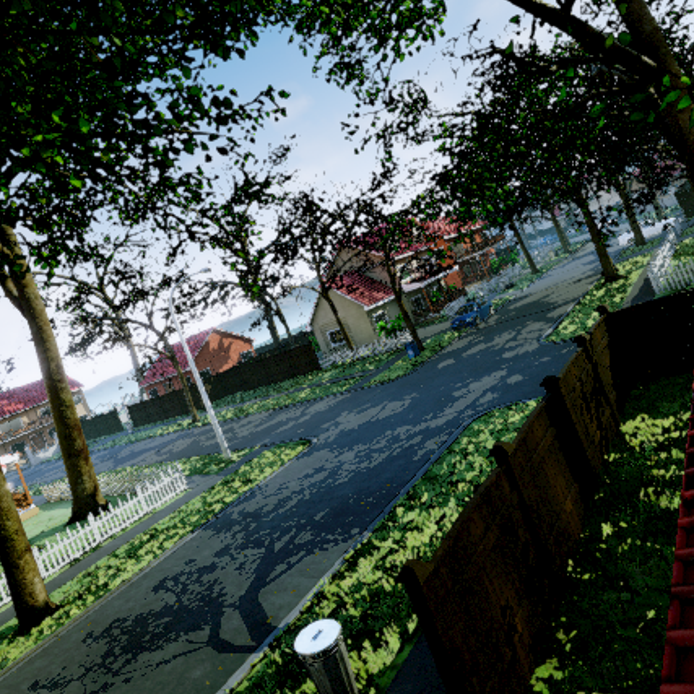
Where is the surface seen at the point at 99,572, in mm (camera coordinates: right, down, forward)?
(-7457, 6708, 15727)

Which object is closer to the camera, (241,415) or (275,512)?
(275,512)

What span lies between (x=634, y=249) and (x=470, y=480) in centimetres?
3635

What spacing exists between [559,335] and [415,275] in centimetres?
2489

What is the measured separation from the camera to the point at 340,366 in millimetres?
39439

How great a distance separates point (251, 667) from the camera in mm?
9125

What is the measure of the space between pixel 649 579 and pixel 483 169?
969 cm

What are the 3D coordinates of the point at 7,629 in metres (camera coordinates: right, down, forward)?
(-9.29, 7.64, 14.21)

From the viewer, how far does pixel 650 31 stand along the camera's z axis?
1078 centimetres

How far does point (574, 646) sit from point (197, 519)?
13338 mm

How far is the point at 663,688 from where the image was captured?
5.98 ft

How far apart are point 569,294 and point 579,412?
24946mm

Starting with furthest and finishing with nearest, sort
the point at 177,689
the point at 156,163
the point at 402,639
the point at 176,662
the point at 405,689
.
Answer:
the point at 176,662, the point at 177,689, the point at 402,639, the point at 405,689, the point at 156,163

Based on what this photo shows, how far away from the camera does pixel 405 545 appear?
1112 centimetres

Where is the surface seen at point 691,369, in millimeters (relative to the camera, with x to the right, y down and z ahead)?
(8457, 470, 13889)

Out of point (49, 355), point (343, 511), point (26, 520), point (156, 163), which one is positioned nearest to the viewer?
point (156, 163)

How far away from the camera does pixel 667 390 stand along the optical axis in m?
13.5

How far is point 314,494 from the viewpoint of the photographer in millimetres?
15908

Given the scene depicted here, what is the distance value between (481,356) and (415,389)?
12.8 ft

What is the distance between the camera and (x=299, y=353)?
4221cm

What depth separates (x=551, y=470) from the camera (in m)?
9.02

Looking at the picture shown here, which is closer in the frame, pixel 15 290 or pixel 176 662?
pixel 176 662

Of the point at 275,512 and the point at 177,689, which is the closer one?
the point at 177,689
